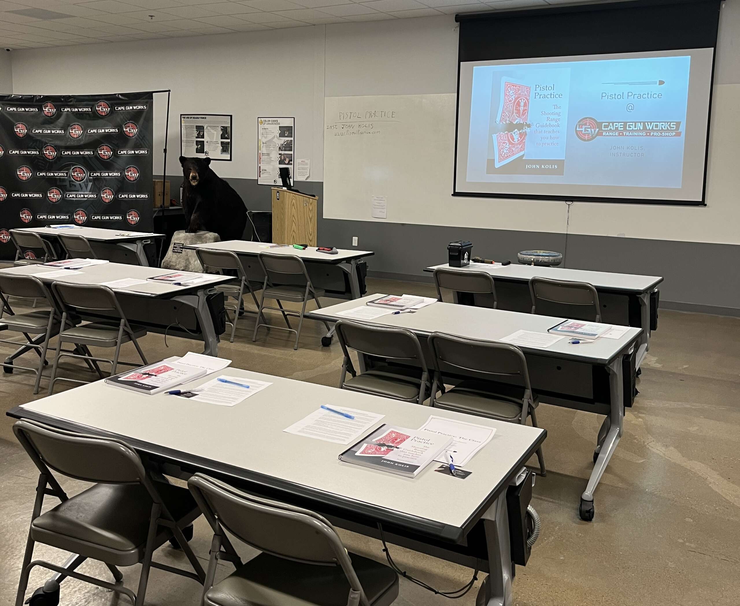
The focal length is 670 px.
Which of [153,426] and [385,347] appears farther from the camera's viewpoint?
[385,347]

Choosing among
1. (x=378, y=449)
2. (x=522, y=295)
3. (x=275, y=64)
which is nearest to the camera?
(x=378, y=449)

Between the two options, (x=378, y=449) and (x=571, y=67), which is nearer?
(x=378, y=449)

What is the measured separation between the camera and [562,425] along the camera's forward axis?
12.5 ft

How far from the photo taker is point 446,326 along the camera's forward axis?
3197 millimetres

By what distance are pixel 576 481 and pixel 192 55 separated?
8465 mm

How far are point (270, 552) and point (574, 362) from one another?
1.93m

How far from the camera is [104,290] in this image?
148 inches

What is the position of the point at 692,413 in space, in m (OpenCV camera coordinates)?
(1.93, 0.66, 4.03)

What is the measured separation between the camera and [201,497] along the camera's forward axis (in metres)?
1.56

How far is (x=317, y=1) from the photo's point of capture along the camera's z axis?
23.5 feet

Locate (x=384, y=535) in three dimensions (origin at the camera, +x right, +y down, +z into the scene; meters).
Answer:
(0.04, 0.62, 1.80)

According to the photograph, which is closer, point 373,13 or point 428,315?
point 428,315

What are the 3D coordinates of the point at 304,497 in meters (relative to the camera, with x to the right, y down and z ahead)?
(-0.15, 0.44, 1.53)

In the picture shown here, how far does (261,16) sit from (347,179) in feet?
7.15

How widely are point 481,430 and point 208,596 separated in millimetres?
818

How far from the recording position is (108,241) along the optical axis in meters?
6.03

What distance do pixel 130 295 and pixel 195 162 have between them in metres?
4.61

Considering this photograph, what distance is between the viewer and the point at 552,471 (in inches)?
127

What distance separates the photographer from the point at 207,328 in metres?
4.01

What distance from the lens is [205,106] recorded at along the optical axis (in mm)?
9547

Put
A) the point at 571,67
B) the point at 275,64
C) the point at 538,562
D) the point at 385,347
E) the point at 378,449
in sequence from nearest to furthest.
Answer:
the point at 378,449, the point at 538,562, the point at 385,347, the point at 571,67, the point at 275,64

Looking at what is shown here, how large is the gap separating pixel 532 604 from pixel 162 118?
371 inches
